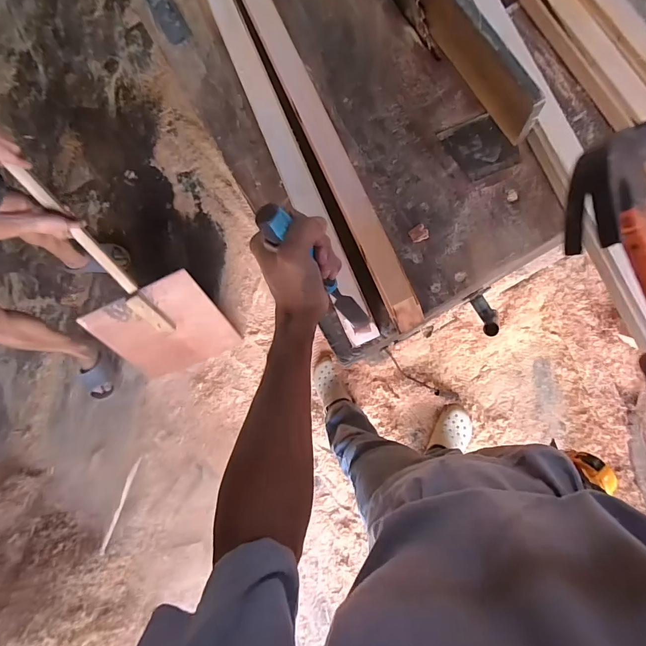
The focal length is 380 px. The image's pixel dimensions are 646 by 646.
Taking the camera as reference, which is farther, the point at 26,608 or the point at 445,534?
the point at 26,608

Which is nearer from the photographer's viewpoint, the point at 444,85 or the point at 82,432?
the point at 444,85

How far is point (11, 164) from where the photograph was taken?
0.874 meters

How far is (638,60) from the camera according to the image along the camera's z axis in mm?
496

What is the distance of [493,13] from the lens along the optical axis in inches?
20.91

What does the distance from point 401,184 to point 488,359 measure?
841mm

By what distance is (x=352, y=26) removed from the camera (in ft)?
2.041

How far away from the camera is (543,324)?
1198 millimetres

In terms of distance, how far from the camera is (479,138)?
22.23 inches

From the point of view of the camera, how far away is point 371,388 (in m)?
1.272

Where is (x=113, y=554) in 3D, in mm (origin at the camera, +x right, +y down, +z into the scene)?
(-656, 731, 1278)

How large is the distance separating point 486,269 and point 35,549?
60.97 inches

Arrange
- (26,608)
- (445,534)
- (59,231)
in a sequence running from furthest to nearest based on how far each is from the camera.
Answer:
(26,608) > (59,231) > (445,534)

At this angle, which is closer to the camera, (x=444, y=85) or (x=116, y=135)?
(x=444, y=85)

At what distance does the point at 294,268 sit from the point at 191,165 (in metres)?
1.374

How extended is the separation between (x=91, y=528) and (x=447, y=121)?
1507mm

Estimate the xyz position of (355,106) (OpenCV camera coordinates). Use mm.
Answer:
(53, -348, 607)

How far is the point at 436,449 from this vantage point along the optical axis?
3.890 feet

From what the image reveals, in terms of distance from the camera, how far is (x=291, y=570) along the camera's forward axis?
0.329 metres

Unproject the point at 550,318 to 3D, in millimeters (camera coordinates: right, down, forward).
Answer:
(733, -15, 1183)

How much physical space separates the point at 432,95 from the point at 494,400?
972 mm

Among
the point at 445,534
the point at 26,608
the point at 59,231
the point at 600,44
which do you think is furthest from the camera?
the point at 26,608

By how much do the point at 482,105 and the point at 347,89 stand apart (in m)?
0.215
